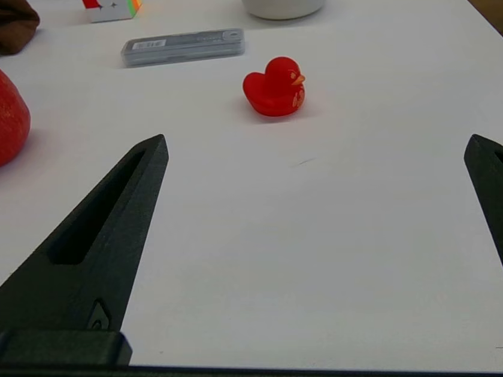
I'd like to know the width of the red duck. Roughly 4.6 cm.
camera to the red duck distance pls It's 30.2 cm away.
